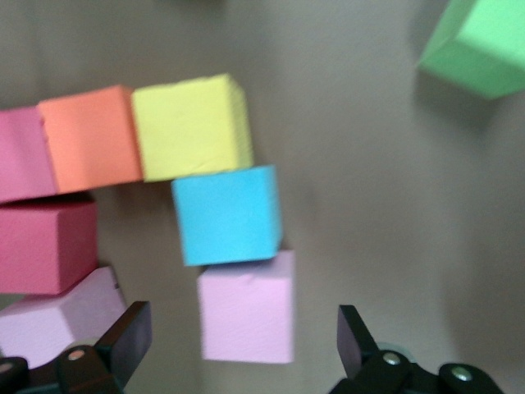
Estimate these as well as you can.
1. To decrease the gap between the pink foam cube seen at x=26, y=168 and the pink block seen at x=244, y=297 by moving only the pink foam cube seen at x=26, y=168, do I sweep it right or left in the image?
right
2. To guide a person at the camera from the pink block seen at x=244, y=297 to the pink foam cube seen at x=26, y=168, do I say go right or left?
left
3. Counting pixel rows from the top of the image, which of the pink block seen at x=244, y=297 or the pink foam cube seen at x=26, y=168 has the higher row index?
the pink block
